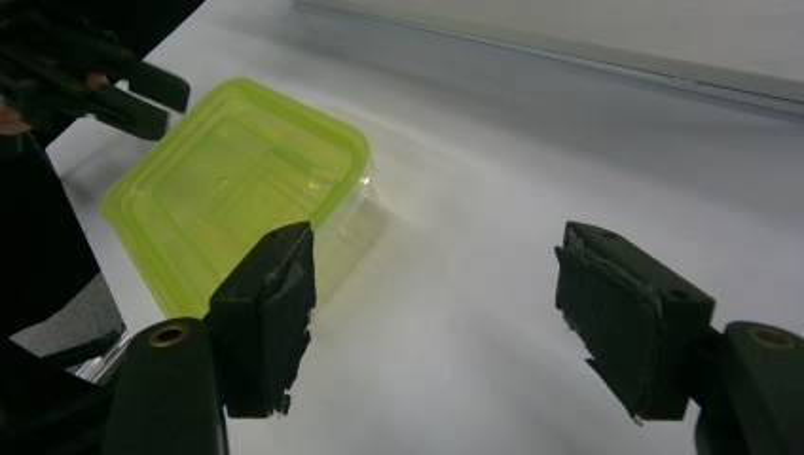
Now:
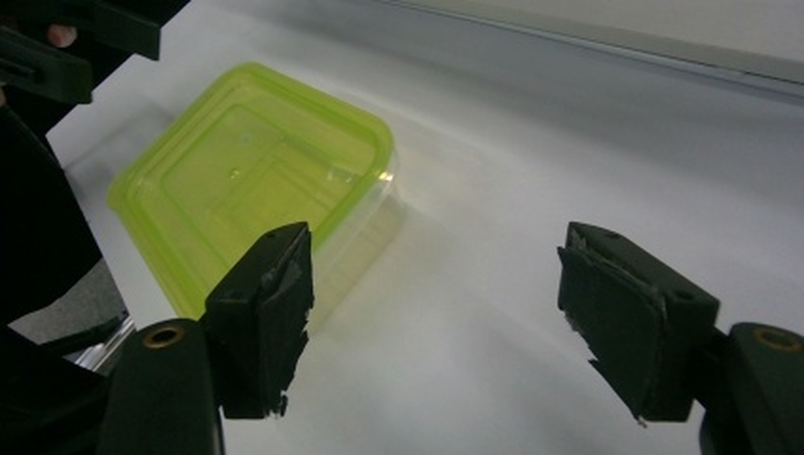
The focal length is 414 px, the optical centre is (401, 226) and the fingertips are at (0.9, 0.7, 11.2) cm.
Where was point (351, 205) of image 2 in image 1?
[330, 209]
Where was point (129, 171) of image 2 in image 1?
[124, 182]
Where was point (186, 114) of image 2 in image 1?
[178, 127]
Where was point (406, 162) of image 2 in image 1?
[384, 168]
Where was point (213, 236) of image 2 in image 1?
[203, 244]
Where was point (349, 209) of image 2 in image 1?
[328, 213]
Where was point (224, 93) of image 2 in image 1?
[214, 107]
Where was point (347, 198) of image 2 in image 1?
[326, 202]
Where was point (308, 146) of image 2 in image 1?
[293, 156]
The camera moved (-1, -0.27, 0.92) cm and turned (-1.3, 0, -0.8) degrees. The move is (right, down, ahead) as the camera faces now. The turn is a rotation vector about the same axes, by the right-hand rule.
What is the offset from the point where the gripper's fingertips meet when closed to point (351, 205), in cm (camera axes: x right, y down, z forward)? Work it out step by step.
Same point in image 1: (330, 209)
Lens distortion: small
Corrected for the turn = (330, 209) rotated by (1.3, 0, 0.8) degrees = (330, 199)
Parallax in x = 330 − 351 = -21 px
Pixels from centre = 330 − 401 = -71 px
Depth = (focal length × move right − pixels from centre × move ahead) / parallax = (414 × (-1) − (-71) × 0.92) / (-21) = (-414 − (-65.32)) / (-21) = -348.68 / (-21) = 16.6 cm
Right of the camera = (x − centre x) × depth / focal length = (351 − 401) × 16.6 / 414 = -2.0 cm
Down from the camera = (y − centre y) × depth / focal length = (205 − 226) × 16.6 / 414 = -0.8 cm
From the fingertips = (right, down, depth) − fingertips = (-2.0, -0.8, 16.6) − (0.9, 0.7, 11.2) = (-2.9, -1.5, 5.4) cm
Would closing now pinch that exact spot? no
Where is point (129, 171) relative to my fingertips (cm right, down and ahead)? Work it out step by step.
Same point in image 1: (124, 182)
Lens distortion: small
Corrected for the turn = (124, 182) rotated by (1.3, 0, 0.8) degrees = (124, 169)
Parallax in x = 124 − 129 = -5 px, too small to triangulate
Estimated depth ≈ 23.5 cm
Right of the camera ≈ -15.6 cm
Down from the camera ≈ -3.2 cm
From the fingertips = (right, down, depth) − fingertips = (-15.6, -3.2, 23.5) − (0.9, 0.7, 11.2) = (-16.5, -3.9, 12.3) cm
Would closing now pinch that exact spot? no
